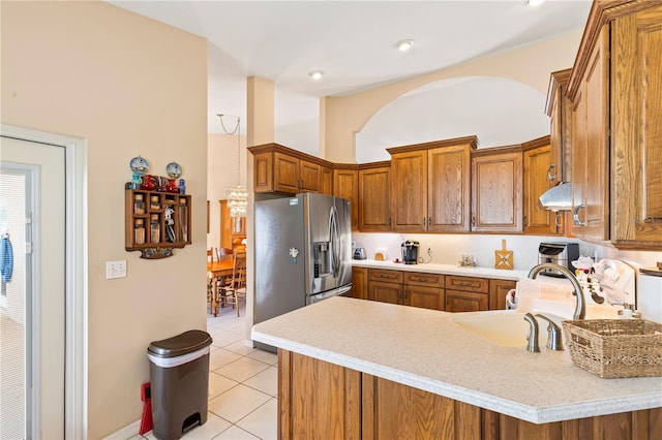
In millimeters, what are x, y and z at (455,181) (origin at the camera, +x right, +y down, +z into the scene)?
(1503, -468, 3684)

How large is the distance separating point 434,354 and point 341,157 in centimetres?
362

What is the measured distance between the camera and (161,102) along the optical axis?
2396mm

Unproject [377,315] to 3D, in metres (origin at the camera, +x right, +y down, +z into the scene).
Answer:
(0.25, 0.52, 1.66)

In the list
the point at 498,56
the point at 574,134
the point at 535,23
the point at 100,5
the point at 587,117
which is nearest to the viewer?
the point at 587,117

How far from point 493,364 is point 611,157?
0.82 meters

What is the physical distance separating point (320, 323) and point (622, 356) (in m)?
1.13

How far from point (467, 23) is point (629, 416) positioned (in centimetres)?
294

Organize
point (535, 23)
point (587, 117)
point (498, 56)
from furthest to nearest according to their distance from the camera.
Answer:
point (498, 56) → point (535, 23) → point (587, 117)

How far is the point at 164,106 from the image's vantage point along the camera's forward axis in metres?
2.42

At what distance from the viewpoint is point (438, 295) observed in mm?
3498

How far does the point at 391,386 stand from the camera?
3.83 ft

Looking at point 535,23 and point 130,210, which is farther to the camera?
point 535,23

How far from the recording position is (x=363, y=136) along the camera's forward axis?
4781mm

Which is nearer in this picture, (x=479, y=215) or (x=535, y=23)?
(x=535, y=23)

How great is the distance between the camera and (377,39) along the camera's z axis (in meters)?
2.94

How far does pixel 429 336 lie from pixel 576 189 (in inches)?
40.7

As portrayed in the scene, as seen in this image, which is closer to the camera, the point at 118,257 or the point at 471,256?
the point at 118,257

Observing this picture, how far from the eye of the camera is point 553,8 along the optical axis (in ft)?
8.39

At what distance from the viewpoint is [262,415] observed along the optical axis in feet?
7.67

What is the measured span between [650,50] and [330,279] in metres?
2.95

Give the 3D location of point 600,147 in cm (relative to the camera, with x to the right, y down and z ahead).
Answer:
(96, -26, 108)

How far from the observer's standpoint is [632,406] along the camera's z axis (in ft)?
2.85
